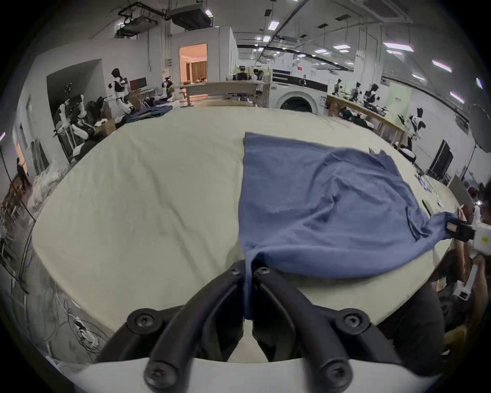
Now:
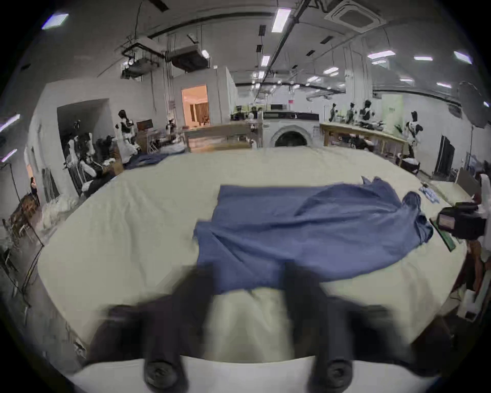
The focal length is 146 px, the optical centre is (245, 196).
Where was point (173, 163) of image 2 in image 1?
[180, 113]
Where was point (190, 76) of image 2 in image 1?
[190, 34]
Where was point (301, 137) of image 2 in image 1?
[306, 105]
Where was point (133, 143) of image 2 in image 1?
[126, 102]
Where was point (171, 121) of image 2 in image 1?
[168, 79]
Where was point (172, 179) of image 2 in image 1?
[185, 127]
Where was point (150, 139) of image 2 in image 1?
[144, 97]
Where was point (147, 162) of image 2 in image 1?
[150, 113]
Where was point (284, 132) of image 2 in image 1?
[291, 97]
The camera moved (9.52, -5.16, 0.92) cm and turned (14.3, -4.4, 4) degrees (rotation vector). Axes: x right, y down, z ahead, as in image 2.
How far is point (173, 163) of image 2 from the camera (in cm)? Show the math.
Match in image 1: (180, 113)
Lens distortion: too large to triangulate
Depth ≈ 79.4 cm
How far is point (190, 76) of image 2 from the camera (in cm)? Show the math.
Match in image 1: (190, 34)
Lens distortion: too large to triangulate
Depth ≈ 443.4 cm
